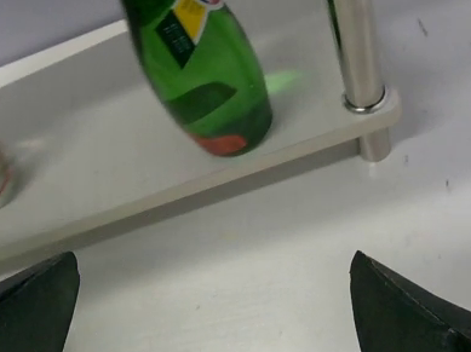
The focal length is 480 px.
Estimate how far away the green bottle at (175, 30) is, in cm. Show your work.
True size ≈ 5.4 cm
Edges: (135, 51), (225, 6)
Size in pixels = √((225 - 135)² + (51 - 6)²) = 101 px
Depth = focal length · true size / size in pixels = 480 · 5.4 / 101 = 25.7 cm
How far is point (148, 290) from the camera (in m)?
0.389
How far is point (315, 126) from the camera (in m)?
0.322
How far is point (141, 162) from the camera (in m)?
0.367
